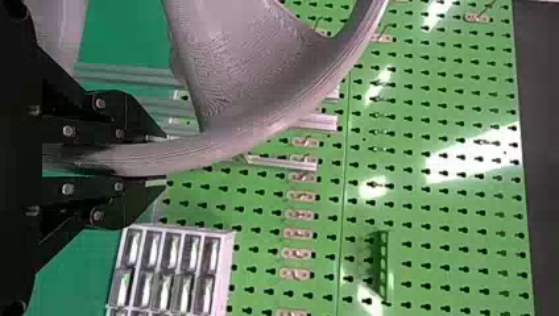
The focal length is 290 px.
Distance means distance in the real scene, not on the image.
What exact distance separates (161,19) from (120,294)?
617 mm

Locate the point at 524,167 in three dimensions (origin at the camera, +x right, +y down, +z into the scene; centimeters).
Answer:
(74.4, 2.2, 86.1)

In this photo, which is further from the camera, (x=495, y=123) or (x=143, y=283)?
(x=495, y=123)

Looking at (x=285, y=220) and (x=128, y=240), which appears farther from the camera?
(x=285, y=220)

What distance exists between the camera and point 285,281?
0.71 metres

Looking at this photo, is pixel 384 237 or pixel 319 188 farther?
pixel 319 188

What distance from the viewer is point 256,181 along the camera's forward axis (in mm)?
758

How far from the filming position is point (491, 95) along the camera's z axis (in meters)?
0.83

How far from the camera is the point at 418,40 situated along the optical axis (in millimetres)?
848

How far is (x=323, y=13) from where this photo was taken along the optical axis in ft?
2.82

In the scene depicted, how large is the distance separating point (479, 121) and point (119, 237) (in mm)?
965

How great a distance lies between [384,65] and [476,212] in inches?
18.87

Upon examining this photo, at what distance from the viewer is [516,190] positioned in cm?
76.2

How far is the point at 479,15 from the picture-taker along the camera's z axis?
858 millimetres

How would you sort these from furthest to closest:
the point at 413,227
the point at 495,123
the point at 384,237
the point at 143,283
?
the point at 495,123 > the point at 413,227 > the point at 384,237 > the point at 143,283

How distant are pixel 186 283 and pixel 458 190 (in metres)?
0.71

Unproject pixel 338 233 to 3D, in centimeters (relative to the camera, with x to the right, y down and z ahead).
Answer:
(14.7, 18.8, 73.3)

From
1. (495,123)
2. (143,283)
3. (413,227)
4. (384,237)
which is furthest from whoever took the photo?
(495,123)

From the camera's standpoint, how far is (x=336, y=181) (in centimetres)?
77.5

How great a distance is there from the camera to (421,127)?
0.80 meters

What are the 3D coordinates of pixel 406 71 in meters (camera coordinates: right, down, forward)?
(0.372, -0.264, 0.837)

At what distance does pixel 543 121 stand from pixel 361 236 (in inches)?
28.30

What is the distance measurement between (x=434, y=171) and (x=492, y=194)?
0.17m
